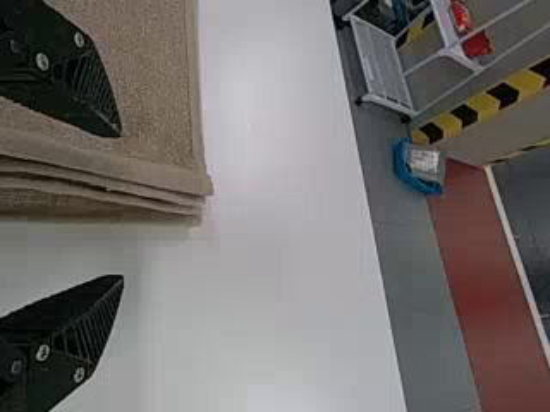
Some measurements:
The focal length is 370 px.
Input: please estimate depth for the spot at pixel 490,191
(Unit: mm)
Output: 2648 millimetres.
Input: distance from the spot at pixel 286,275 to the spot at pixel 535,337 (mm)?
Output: 2674 millimetres.
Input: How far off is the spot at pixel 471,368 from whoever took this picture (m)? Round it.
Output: 1.83 metres.
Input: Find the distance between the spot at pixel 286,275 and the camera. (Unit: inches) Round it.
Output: 12 inches.
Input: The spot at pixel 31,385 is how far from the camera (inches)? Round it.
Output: 4 inches.
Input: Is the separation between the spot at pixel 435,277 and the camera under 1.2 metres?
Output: Nope.
